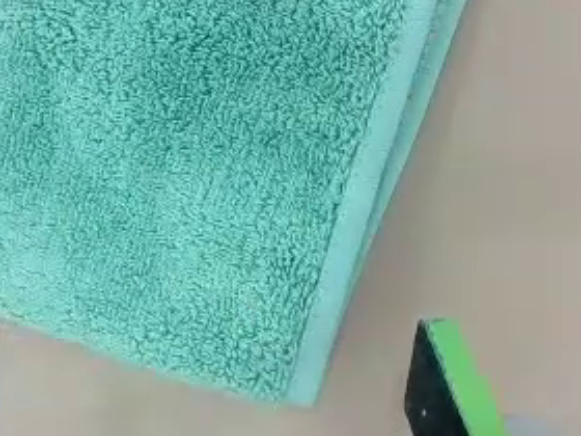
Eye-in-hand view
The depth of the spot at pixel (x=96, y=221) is 21.1 centimeters.
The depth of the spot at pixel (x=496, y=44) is 18.5 centimeters.
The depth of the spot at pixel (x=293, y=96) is 19.3 centimeters.
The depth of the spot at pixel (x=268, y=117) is 19.6 centimeters.
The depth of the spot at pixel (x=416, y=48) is 18.6 centimeters.
